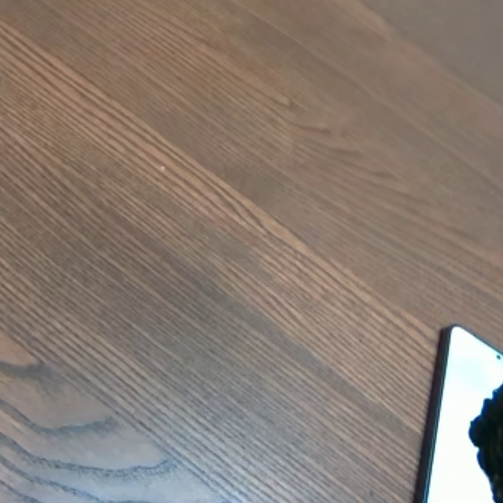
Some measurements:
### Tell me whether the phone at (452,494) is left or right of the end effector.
right

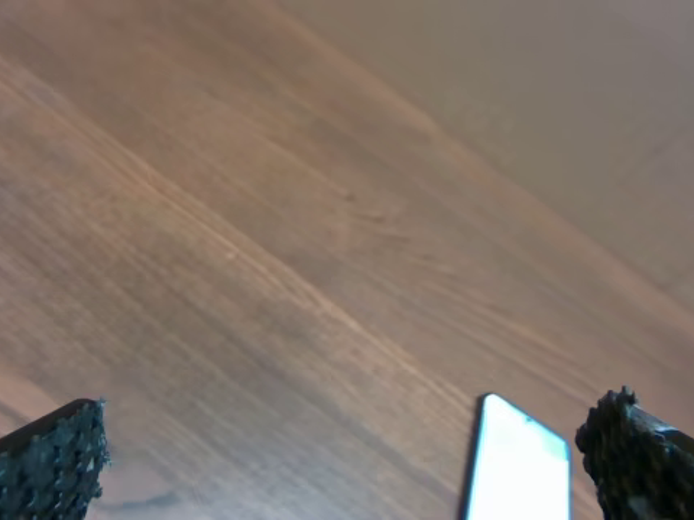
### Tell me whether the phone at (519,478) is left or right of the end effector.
right

